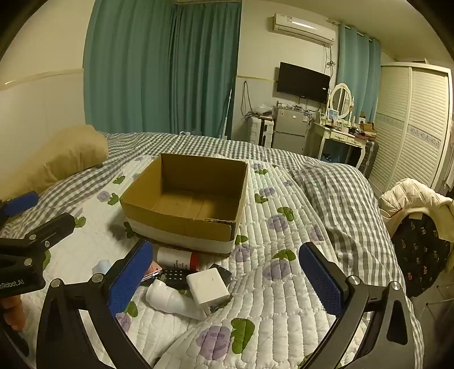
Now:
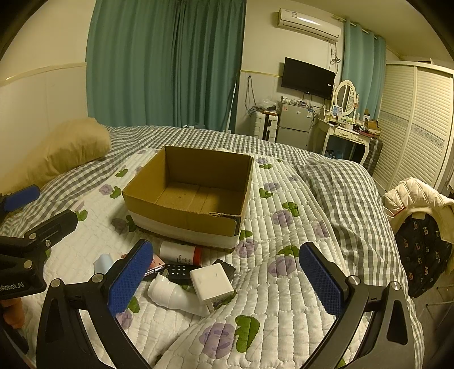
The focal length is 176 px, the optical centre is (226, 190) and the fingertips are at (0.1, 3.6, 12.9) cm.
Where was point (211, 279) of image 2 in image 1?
[207, 283]
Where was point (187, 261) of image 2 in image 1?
[184, 266]
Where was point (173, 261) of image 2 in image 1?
[170, 266]
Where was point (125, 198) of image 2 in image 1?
[123, 205]
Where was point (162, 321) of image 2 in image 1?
[160, 325]
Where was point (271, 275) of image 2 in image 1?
[267, 279]
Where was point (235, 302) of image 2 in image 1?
[231, 305]
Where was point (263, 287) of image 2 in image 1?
[259, 291]
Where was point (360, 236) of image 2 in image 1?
[355, 239]
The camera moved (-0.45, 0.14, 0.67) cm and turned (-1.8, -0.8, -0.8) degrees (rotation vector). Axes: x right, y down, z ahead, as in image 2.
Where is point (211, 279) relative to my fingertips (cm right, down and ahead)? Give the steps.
In image 1: (207, 283)
Lens distortion: too large to triangulate
Depth by eye ≈ 22.2 cm
Right of the camera ≈ -2.2 cm
Down from the camera ≈ 12.3 cm
Offset = (right, down, depth) − fingertips = (-2.2, 12.3, 22.2) − (0.1, 3.6, 12.9) = (-2.3, 8.7, 9.3) cm
If I closed now, would that point be between the fingertips? no
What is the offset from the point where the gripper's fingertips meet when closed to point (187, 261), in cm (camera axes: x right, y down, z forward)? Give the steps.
In image 1: (184, 266)
Lens distortion: small
Corrected for the turn = (184, 266) rotated by (1.8, 0.8, 0.8) degrees = (186, 259)
Shift in y = 259 − 261 = -2 px, too small to triangulate
Depth by eye ≈ 29.1 cm
Right of the camera ≈ -7.1 cm
Down from the camera ≈ 12.7 cm
Offset = (right, down, depth) − fingertips = (-7.1, 12.7, 29.1) − (0.1, 3.6, 12.9) = (-7.2, 9.1, 16.2) cm
If I closed now, would that point be between the fingertips? no
